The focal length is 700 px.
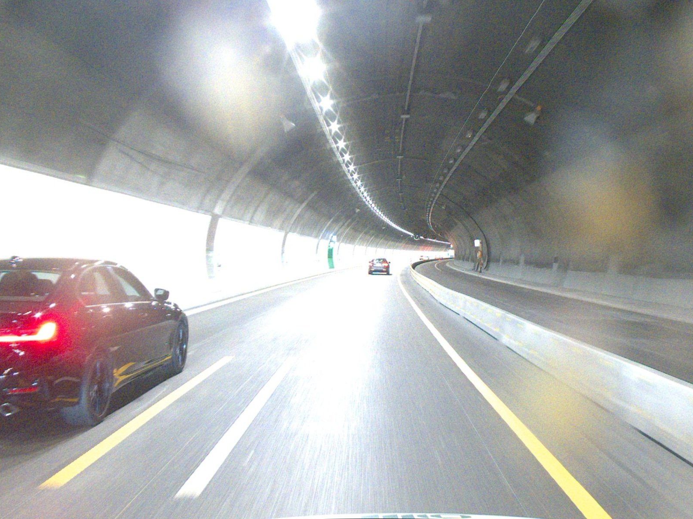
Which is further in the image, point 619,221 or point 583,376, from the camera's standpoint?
point 619,221

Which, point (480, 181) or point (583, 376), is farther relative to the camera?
point (480, 181)

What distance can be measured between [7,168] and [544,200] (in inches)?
1177

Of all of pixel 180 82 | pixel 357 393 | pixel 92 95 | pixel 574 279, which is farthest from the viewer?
pixel 574 279

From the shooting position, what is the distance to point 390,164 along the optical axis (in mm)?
52653

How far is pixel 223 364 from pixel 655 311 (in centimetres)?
1521

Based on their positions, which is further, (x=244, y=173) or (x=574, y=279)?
(x=574, y=279)

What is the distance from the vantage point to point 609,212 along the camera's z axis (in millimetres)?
28531

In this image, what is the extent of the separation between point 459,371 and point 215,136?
610 inches

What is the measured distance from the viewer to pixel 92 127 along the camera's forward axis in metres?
15.1

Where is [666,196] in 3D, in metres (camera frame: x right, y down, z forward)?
(10.61, -1.99, 22.71)

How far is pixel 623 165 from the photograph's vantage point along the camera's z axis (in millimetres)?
24679

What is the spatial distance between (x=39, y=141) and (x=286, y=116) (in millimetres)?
14119

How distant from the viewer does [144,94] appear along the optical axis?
1624 cm

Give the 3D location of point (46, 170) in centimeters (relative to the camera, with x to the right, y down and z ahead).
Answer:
(-603, -171, 1435)

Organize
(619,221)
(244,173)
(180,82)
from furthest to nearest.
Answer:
(244,173) → (619,221) → (180,82)

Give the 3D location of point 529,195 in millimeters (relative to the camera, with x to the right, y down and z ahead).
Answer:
(10495, -3487, 39566)

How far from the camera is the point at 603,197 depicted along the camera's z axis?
2860 cm

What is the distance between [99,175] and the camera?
16862mm

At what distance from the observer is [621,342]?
1290cm

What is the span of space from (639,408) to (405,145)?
3797 centimetres

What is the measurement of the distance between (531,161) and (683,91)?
1606cm

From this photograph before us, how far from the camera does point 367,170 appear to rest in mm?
52799
